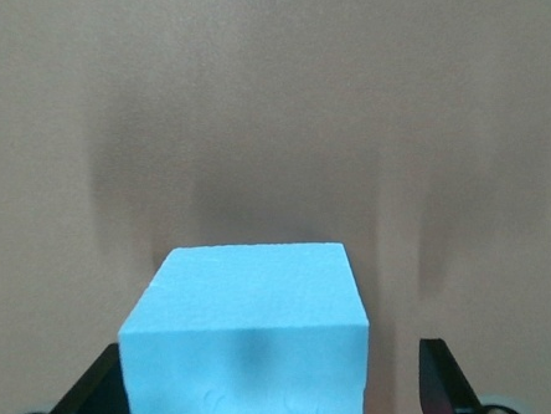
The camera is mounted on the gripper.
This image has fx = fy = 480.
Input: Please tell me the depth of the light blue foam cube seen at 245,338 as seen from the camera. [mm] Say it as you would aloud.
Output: one hundred twelve millimetres
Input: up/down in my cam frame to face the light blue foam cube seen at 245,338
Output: up
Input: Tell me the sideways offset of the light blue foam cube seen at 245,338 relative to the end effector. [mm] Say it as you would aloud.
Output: five millimetres left
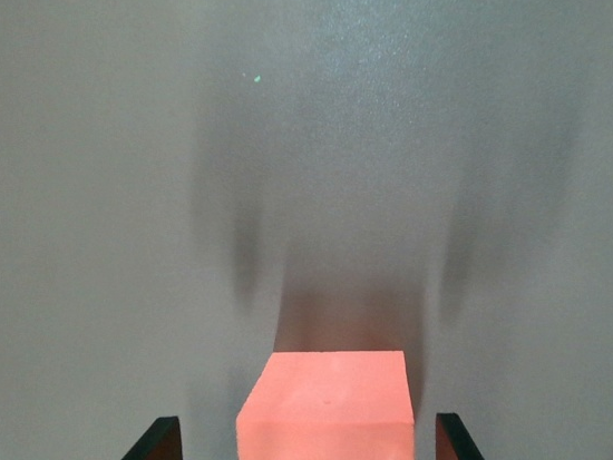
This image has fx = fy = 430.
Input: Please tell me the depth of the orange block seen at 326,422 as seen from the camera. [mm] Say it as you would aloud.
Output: one hundred forty-five millimetres
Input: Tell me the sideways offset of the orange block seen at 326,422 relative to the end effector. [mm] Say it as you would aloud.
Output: seven millimetres right
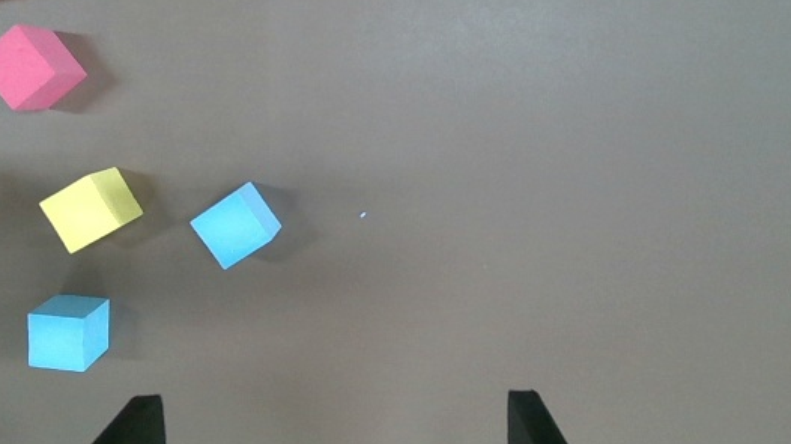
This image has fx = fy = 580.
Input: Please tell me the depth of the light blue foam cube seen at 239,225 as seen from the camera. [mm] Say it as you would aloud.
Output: five hundred eighty-one millimetres
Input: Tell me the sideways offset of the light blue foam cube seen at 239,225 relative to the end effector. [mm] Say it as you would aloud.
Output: one hundred twenty millimetres left
